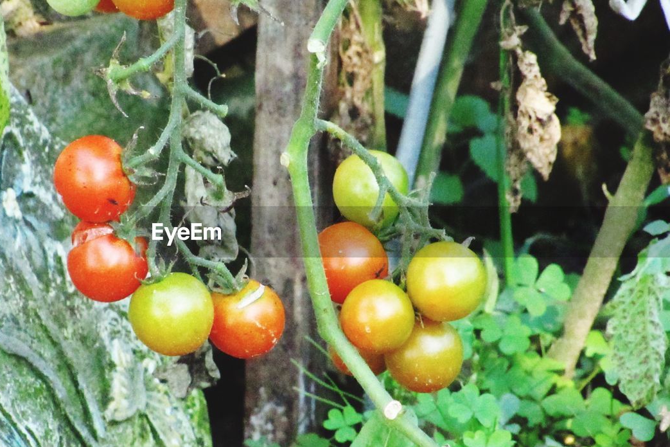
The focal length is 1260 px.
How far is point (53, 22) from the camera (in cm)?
66.0
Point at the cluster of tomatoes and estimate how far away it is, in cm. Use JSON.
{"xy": [387, 301], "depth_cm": 42.0}
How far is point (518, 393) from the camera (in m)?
0.632
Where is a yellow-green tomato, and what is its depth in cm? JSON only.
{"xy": [173, 314], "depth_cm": 42.7}
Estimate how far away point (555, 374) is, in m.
0.646
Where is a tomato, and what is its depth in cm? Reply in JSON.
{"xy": [94, 179], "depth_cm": 42.7}
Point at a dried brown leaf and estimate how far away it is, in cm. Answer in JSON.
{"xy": [537, 117], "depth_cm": 55.9}
